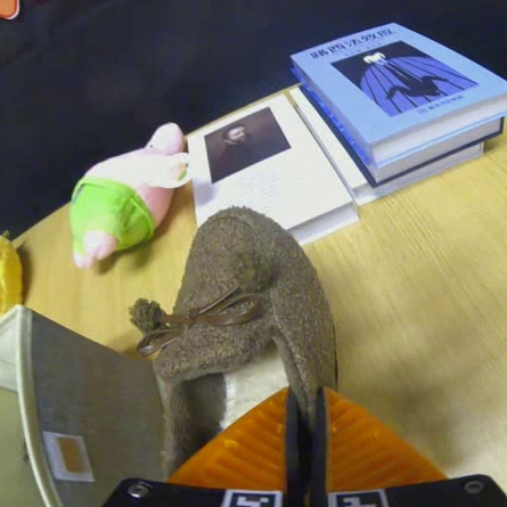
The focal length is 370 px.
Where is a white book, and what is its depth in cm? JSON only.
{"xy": [264, 170], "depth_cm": 41.2}
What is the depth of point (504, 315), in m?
0.272
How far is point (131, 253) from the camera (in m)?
0.440
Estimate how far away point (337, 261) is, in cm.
35.0
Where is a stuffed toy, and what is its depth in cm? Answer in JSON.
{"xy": [128, 185], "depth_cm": 37.6}
